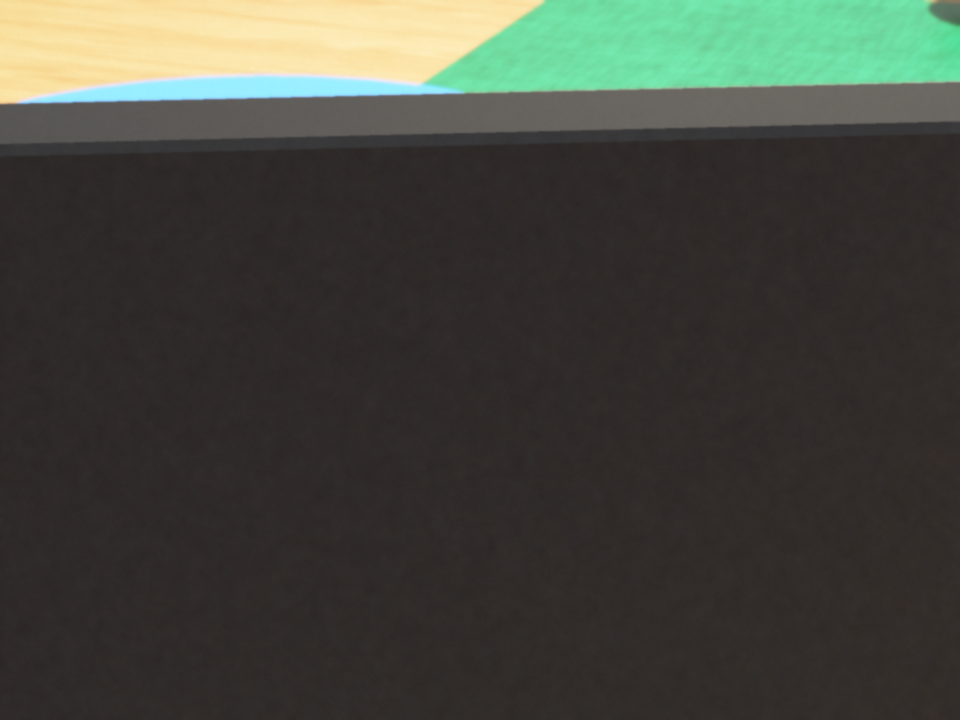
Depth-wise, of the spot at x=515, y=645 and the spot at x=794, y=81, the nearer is the spot at x=515, y=645.
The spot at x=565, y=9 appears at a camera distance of 114.3 centimetres.
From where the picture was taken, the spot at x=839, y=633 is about 43.0 centimetres away.
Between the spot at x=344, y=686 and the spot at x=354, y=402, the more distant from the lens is the spot at x=344, y=686.
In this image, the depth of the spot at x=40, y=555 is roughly 40.0 centimetres.
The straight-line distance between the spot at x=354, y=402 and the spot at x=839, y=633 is 9.6 centimetres.
